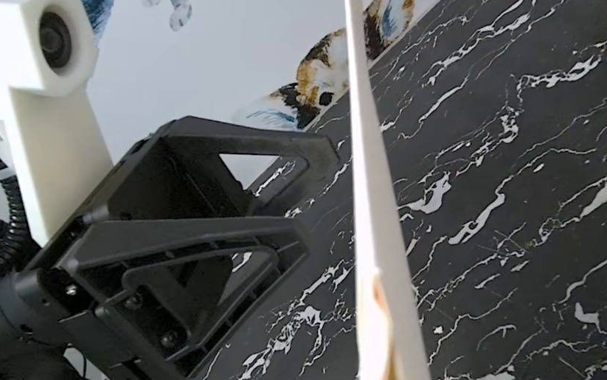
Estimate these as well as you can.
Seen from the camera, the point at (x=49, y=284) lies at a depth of 18.4 cm.
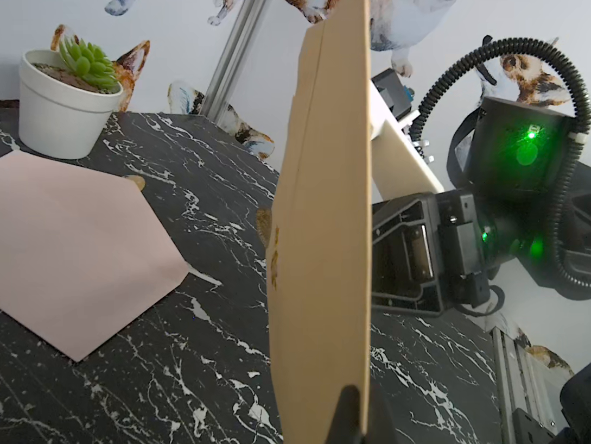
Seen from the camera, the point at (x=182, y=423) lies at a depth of 29.4 cm.
